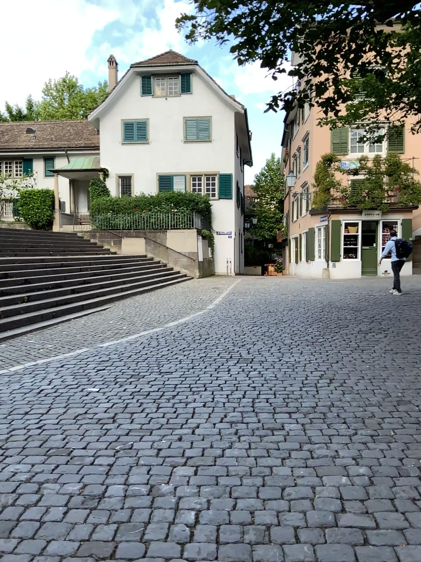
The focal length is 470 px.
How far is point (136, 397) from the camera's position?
14.6 ft

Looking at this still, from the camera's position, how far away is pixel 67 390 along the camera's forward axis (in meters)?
4.69

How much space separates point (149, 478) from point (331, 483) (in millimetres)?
1105

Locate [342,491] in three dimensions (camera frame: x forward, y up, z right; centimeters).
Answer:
(268, -122, 75)

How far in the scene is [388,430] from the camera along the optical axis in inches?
137

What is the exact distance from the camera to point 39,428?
12.3 ft

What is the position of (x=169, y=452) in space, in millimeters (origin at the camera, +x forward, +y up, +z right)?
(3250, -1205, -297)

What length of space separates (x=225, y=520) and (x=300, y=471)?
2.28 ft

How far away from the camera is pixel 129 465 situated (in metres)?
3.07

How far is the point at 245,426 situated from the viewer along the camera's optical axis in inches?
146

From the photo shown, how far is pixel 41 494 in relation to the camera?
2.75 meters

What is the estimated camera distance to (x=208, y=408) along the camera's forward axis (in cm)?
411

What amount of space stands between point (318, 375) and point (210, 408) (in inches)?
55.0

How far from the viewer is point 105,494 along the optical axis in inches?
107

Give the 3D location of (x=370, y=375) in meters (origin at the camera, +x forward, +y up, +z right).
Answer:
(4.81, -0.99, 1.64)
